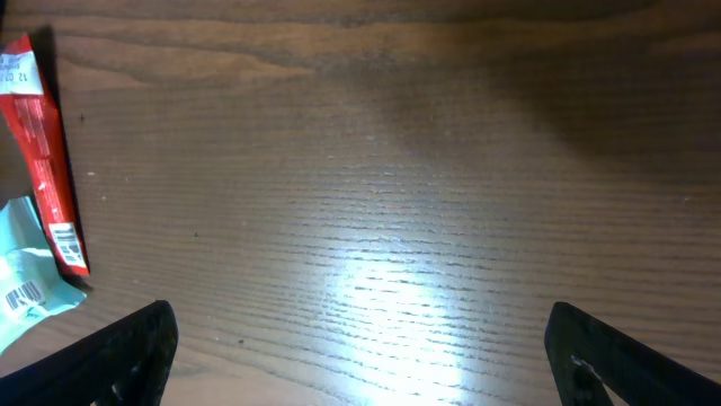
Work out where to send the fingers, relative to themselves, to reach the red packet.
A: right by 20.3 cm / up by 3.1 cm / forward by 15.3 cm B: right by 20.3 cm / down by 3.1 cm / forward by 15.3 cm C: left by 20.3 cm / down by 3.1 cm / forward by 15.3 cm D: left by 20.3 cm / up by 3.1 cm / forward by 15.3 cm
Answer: D: left by 20.3 cm / up by 3.1 cm / forward by 15.3 cm
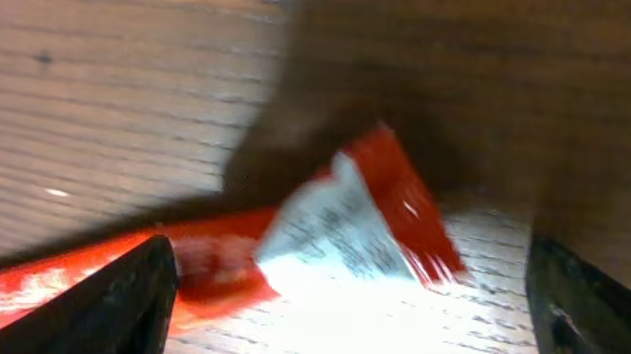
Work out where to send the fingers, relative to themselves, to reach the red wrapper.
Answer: Right by 0.1 cm / up by 1.4 cm / back by 0.2 cm
